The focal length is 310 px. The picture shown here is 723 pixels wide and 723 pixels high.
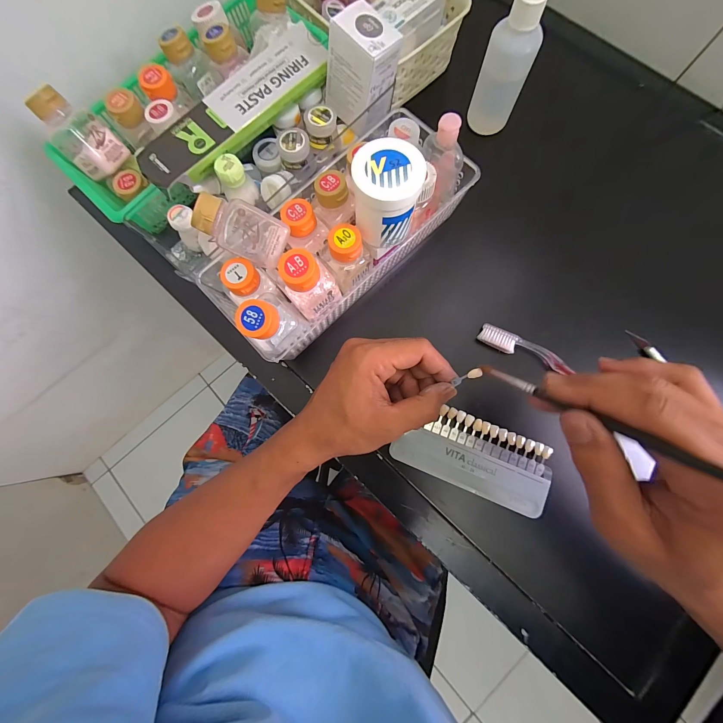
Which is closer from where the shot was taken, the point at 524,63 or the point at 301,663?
the point at 301,663

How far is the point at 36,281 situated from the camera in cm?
48.1

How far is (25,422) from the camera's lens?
64.4 centimetres

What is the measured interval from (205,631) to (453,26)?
0.661 metres

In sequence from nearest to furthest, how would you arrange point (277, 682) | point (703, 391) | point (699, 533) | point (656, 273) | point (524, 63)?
point (699, 533) < point (703, 391) < point (277, 682) < point (524, 63) < point (656, 273)

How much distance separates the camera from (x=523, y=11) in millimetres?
265

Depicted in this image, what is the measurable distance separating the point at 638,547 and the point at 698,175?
21.05 inches

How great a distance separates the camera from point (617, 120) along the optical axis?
445mm

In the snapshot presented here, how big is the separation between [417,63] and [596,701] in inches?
24.95

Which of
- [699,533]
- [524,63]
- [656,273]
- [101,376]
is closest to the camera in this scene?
[699,533]

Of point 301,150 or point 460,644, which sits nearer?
point 301,150

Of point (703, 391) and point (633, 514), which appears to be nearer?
point (633, 514)

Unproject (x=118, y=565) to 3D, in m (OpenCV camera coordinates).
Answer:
(-0.218, 0.184, 0.274)

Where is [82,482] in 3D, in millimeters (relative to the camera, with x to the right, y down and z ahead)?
(-808, 352, 885)

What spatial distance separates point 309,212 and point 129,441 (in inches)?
39.85

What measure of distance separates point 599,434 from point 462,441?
144 mm

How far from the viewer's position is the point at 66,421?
73.8 cm

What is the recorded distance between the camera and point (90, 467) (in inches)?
35.73

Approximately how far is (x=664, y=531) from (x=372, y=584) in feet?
1.106

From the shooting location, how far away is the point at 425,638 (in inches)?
16.14

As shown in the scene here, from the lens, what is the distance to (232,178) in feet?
0.940

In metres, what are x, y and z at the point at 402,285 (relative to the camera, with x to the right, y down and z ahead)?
(0.095, -0.174, 0.701)

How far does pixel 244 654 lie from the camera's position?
9.89 inches
